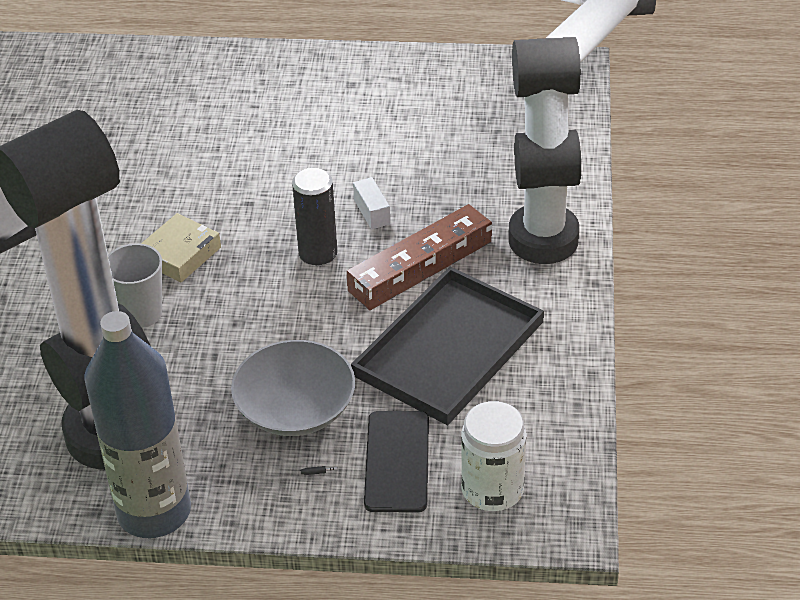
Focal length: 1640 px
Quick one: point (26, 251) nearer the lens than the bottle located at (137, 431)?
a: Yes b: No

b

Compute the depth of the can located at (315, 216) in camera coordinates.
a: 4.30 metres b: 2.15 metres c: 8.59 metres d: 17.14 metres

b

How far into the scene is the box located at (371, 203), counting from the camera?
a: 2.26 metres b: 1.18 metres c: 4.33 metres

a

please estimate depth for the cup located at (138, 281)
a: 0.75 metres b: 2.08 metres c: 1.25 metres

b

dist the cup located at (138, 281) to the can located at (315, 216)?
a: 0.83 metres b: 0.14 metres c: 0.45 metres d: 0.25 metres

d

